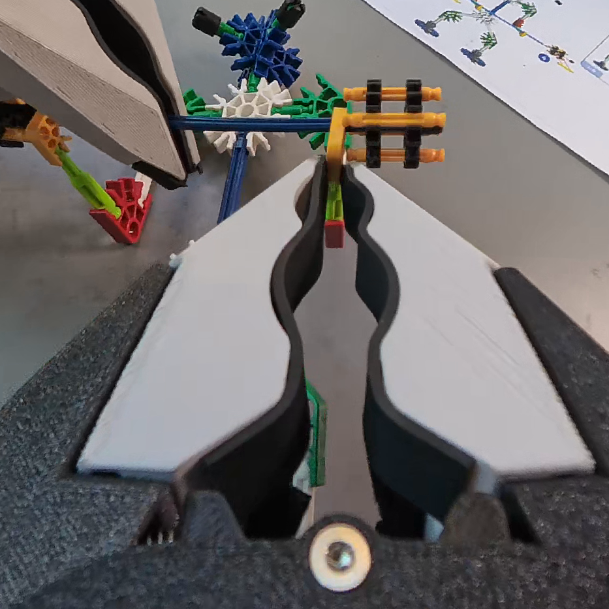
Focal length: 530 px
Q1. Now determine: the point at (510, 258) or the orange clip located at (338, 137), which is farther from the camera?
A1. The point at (510, 258), I'd say.

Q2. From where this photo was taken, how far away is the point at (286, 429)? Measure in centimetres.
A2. It's about 7.4cm away.

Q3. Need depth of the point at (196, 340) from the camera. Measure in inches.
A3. Around 3.3in.

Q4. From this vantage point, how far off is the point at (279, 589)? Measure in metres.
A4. 0.055m, roughly.

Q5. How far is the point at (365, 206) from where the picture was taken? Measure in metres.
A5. Looks like 0.116m.

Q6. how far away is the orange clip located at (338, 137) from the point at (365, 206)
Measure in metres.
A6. roughly 0.026m

